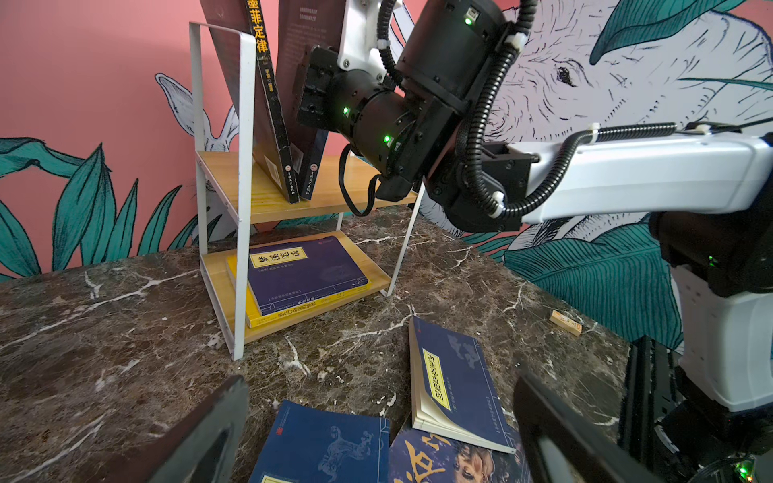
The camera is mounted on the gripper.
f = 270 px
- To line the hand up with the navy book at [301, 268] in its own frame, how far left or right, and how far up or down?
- left by 0.127 m, down by 0.171 m
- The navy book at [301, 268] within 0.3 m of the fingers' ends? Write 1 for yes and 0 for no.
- 0
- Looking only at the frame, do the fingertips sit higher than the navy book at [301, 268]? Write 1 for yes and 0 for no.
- 0
